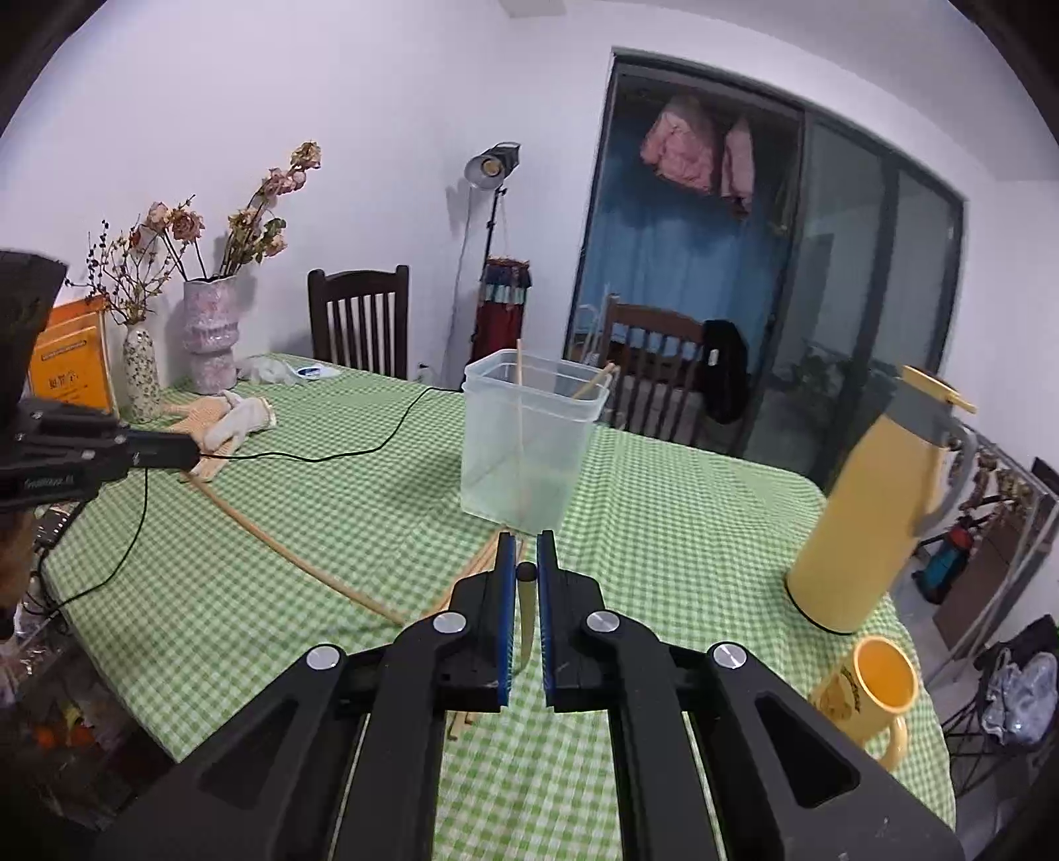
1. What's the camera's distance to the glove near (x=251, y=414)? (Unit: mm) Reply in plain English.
The estimated depth of the glove near (x=251, y=414) from the camera is 534 mm.
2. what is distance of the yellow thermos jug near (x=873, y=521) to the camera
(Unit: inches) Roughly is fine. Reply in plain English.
The yellow thermos jug near (x=873, y=521) has a depth from the camera of 12 in.
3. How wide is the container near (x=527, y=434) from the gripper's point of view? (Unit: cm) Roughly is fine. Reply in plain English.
Measured across, the container near (x=527, y=434) comes to 13 cm.
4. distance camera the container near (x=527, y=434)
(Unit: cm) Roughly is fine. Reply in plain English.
The distance between the lens and the container near (x=527, y=434) is 42 cm.
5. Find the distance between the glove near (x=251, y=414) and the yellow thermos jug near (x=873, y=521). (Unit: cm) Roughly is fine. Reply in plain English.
The direct distance between the glove near (x=251, y=414) and the yellow thermos jug near (x=873, y=521) works out to 84 cm.
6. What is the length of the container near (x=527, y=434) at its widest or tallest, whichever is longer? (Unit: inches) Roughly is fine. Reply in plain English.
The real-world length of the container near (x=527, y=434) comes to approximately 8 in.
